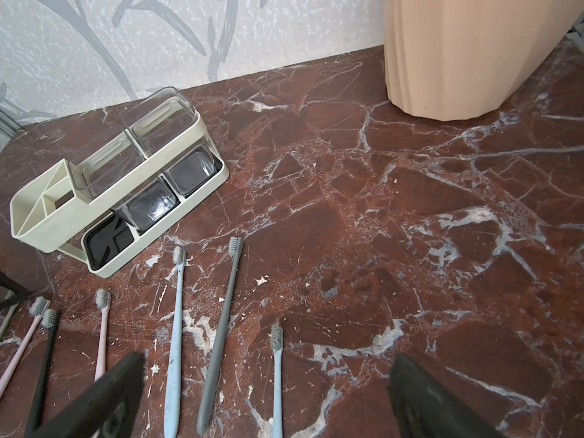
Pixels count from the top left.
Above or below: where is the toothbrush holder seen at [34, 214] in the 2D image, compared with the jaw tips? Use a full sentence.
The toothbrush holder seen at [34, 214] appears above the jaw tips in the 2D image.

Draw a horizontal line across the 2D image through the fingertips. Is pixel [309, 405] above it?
No.

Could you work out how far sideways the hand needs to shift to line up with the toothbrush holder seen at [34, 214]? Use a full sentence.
To line the gripper up with the toothbrush holder seen at [34, 214], it needs to move 9.7 in to the left.

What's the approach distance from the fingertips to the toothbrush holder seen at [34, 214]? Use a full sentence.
The fingertips would draw even with the toothbrush holder seen at [34, 214] after a forward move of 6.9 in.

